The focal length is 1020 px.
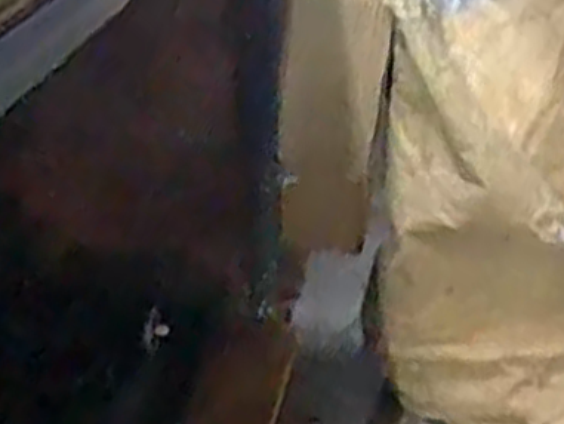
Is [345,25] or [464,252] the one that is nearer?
[345,25]

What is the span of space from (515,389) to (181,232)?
1.497 feet

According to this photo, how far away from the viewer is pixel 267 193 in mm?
1224

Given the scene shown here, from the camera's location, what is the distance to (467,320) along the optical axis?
1.252m

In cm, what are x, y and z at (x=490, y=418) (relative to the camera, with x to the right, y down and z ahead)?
(26.1, 25.9, 129.5)

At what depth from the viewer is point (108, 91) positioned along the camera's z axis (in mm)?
1174

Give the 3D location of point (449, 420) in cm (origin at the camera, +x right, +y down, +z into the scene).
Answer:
(21.6, 26.8, 133.4)

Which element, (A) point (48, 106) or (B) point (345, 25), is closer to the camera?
(B) point (345, 25)

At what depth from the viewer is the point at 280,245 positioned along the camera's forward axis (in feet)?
4.134

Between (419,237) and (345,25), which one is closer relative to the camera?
(345,25)

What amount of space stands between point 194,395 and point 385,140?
352mm

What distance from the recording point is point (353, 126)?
3.752 ft

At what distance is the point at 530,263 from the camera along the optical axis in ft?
3.844

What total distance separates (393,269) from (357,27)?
0.313 m

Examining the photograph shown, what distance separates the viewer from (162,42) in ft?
3.704

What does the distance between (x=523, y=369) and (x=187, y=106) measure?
0.529 meters

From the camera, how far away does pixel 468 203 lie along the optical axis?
3.708 ft

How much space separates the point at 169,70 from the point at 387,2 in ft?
0.855

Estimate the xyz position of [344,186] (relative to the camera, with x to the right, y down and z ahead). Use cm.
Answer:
(7.3, -3.0, 119.7)

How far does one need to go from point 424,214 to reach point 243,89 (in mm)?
248

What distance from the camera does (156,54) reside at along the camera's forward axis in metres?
1.139
